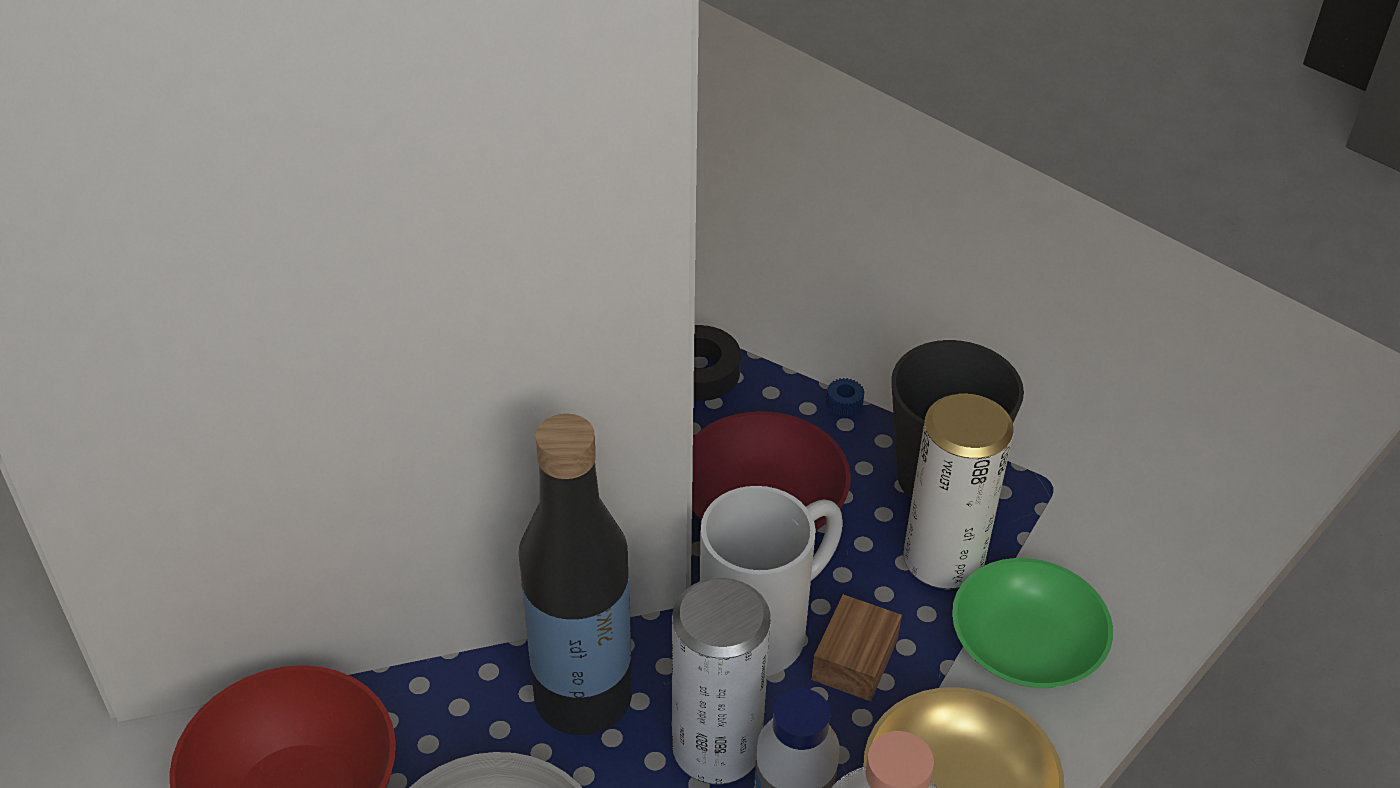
Is the distance from the camera to the can located at 719,678 smaller than the distance from the camera to the bowl located at 768,460? True or false?
=> true
The gear located at 839,395 or the point at 908,18, farther from camera?
=> the point at 908,18
The point at 929,577 and the point at 255,561: which one is nearer to the camera?
=> the point at 255,561
Length of the straight line joining the gear located at 839,395 and the point at 497,156 (millimeters)?
=> about 458 millimetres
Roughly how far is the point at 929,577 from the point at 908,18 in the actual scene (millimeters)?
=> about 2295 millimetres
Determine whether the point at 497,156 or the point at 477,628 is closer to the camera.
=> the point at 497,156
Which would the camera see as farther away: the point at 1330,599 or the point at 430,243?
=> the point at 1330,599
